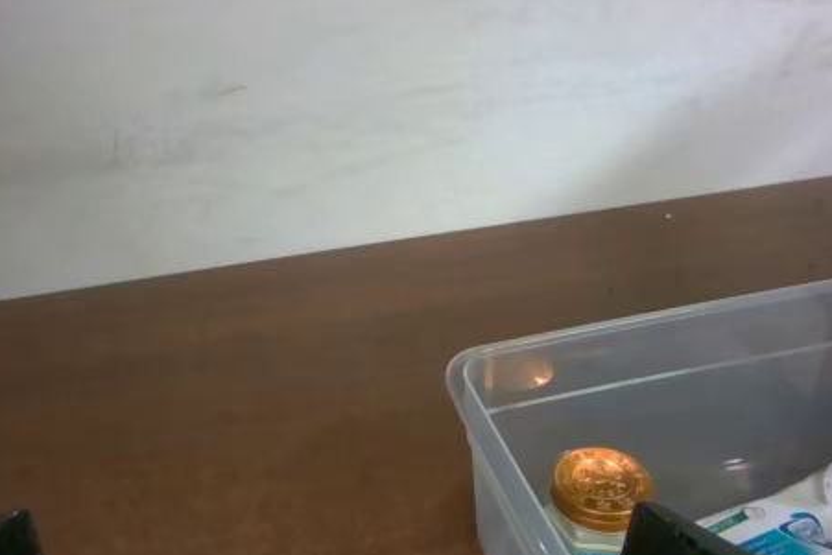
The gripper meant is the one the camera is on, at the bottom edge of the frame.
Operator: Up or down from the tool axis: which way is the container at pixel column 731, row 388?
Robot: down
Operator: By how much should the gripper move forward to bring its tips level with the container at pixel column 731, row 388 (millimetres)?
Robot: 173 millimetres
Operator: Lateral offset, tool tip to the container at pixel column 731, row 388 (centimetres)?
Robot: right 18.9 centimetres
